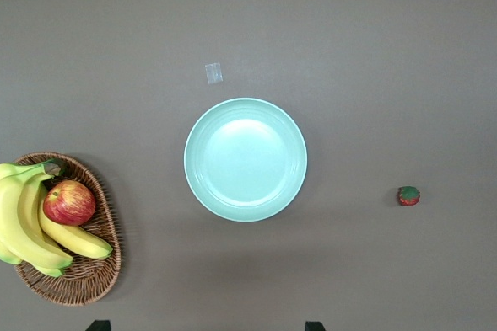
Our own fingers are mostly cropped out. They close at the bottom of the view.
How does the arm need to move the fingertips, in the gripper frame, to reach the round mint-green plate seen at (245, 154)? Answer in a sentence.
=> Travel 4 centimetres to the right, 11 centimetres up and 39 centimetres forward.
